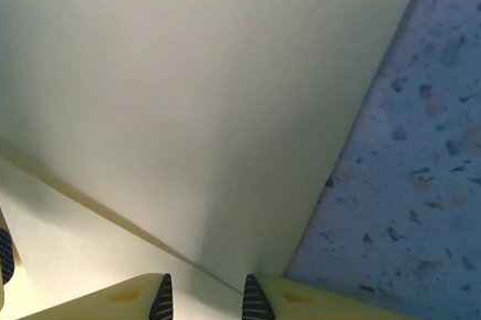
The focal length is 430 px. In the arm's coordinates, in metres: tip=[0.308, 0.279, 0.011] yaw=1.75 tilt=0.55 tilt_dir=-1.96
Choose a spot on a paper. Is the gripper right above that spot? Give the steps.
Paper: pixel (75, 254)
Going straight down, the gripper lands at: (218, 287)
Gap right in the image ≈ -0.043 m
Gap up in the image ≈ -0.001 m
Image right, in the arm's axes = (cos(yaw), sin(yaw)) = (cos(1.75), sin(1.75)) = (-0.178, 0.984)
Image up, in the arm's axes = (-sin(yaw), cos(yaw)) = (-0.984, -0.178)
Move = gap right × image right + gap up × image up = -0.043 × (-0.178, 0.984) + (-0.001) × (-0.984, -0.178) = (0.009, -0.042) m
Target = tip + move = (0.308, 0.279) + (0.009, -0.042) = (0.317, 0.237) m
Distance to move = √(0.009² + (-0.042)²) = 0.043 m
Lined up (within 0.02 m)? 0.043 ≥ 0.02, so no
